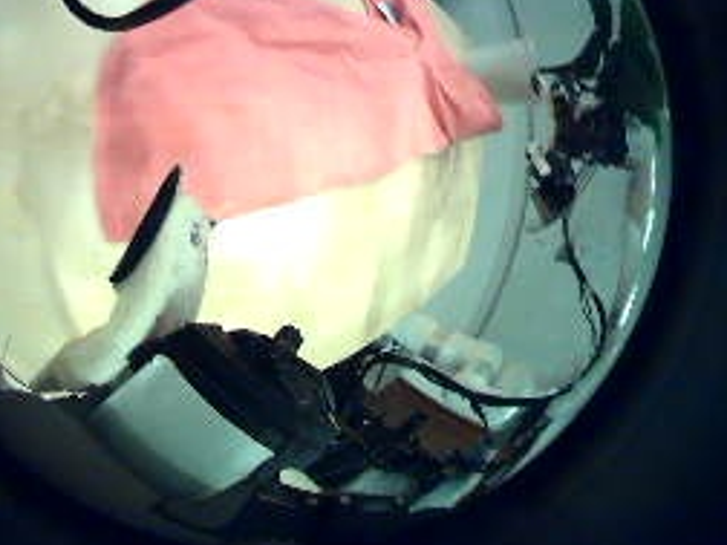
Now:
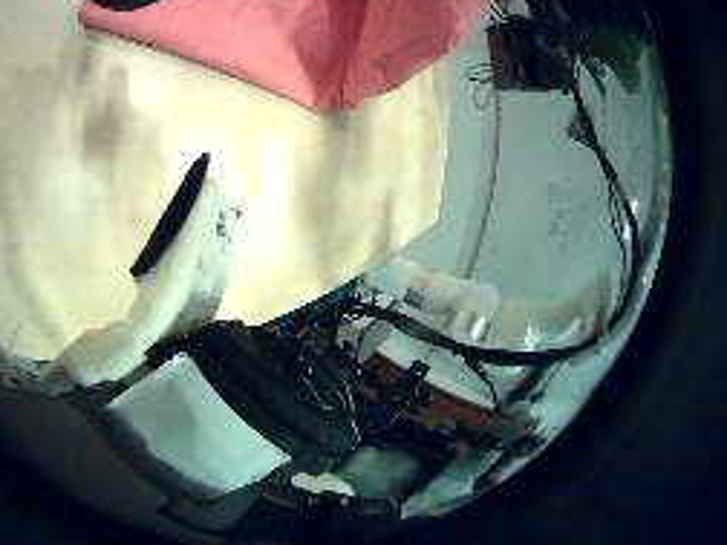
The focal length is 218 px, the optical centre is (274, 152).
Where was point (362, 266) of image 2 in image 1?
[383, 329]
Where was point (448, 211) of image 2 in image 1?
[477, 245]
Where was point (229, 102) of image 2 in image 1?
[265, 248]
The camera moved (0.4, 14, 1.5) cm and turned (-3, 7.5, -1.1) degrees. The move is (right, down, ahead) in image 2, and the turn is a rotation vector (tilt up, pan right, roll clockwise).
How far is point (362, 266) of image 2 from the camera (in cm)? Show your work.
Same point in image 1: (383, 329)
Lens distortion: too large to triangulate
Depth by eye ~ 38.9 cm
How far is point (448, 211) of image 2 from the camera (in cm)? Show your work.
Same point in image 1: (477, 245)
Lens distortion: too large to triangulate
Depth by eye ~ 94.3 cm
